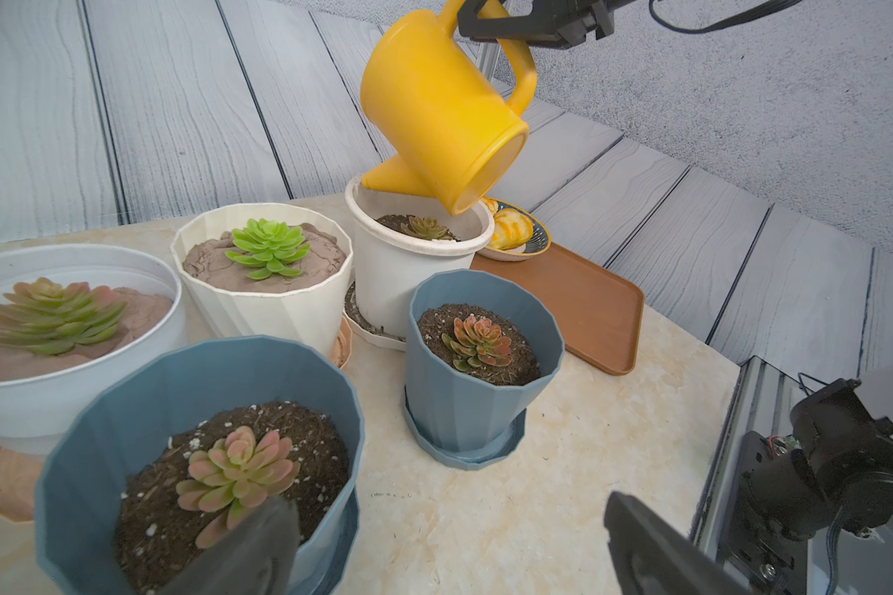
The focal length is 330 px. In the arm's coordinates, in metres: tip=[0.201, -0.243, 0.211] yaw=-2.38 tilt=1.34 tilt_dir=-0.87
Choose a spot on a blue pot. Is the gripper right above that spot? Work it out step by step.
Blue pot: pixel (218, 375)
Where the gripper would land: below the picture
Gap right in the picture ≈ -0.120 m
Gap up in the picture ≈ 0.098 m
Picture right, in the arm's axes = (cos(yaw), sin(yaw)) = (cos(-2.38), sin(-2.38)) = (-0.724, -0.690)
Picture up, in the arm's axes = (-sin(yaw), cos(yaw)) = (0.690, -0.724)
Move = gap right · picture right + gap up · picture up = -0.120 · (-0.724, -0.690) + 0.098 · (0.690, -0.724) = (0.154, 0.012) m
New position = tip + move = (0.201, -0.243) + (0.154, 0.012) = (0.355, -0.231) m
Distance to move = √(0.154² + 0.012²) = 0.154 m
Lined up (within 0.02 m)? 0.154 ≥ 0.02, so no
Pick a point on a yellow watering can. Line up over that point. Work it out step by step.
Yellow watering can: pixel (457, 131)
Where the gripper would land: below the picture
Gap right in the picture ≈ 0.005 m
Gap up in the picture ≈ 0.236 m
Picture right, in the arm's axes = (cos(yaw), sin(yaw)) = (cos(-2.38), sin(-2.38)) = (-0.724, -0.690)
Picture up, in the arm's axes = (-sin(yaw), cos(yaw)) = (0.690, -0.724)
Move = gap right · picture right + gap up · picture up = 0.005 · (-0.724, -0.690) + 0.236 · (0.690, -0.724) = (0.159, -0.174) m
New position = tip + move = (0.201, -0.243) + (0.159, -0.174) = (0.360, -0.417) m
Distance to move = √(0.159² + (-0.174)²) = 0.236 m
Lined up before the move (within 0.02 m)? 0.236 ≥ 0.02, so no
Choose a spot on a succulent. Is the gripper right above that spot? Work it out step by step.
Succulent: pixel (242, 473)
Where the gripper would land: below the picture
Gap right in the picture ≈ -0.087 m
Gap up in the picture ≈ 0.050 m
Picture right, in the arm's axes = (cos(yaw), sin(yaw)) = (cos(-2.38), sin(-2.38)) = (-0.724, -0.690)
Picture up, in the arm's axes = (-sin(yaw), cos(yaw)) = (0.690, -0.724)
Move = gap right · picture right + gap up · picture up = -0.087 · (-0.724, -0.690) + 0.050 · (0.690, -0.724) = (0.097, 0.024) m
New position = tip + move = (0.201, -0.243) + (0.097, 0.024) = (0.298, -0.219) m
Distance to move = √(0.097² + 0.024²) = 0.100 m
Lined up (within 0.02 m)? 0.100 ≥ 0.02, so no
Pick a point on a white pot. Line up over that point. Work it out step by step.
White pot: pixel (397, 261)
Where the gripper would land: below the picture
Gap right in the picture ≈ -0.021 m
Gap up in the picture ≈ 0.247 m
Picture right, in the arm's axes = (cos(yaw), sin(yaw)) = (cos(-2.38), sin(-2.38)) = (-0.724, -0.690)
Picture up, in the arm's axes = (-sin(yaw), cos(yaw)) = (0.690, -0.724)
Move = gap right · picture right + gap up · picture up = -0.021 · (-0.724, -0.690) + 0.247 · (0.690, -0.724) = (0.186, -0.164) m
New position = tip + move = (0.201, -0.243) + (0.186, -0.164) = (0.387, -0.407) m
Distance to move = √(0.186² + (-0.164)²) = 0.248 m
Lined up before the move (within 0.02 m)? 0.248 ≥ 0.02, so no
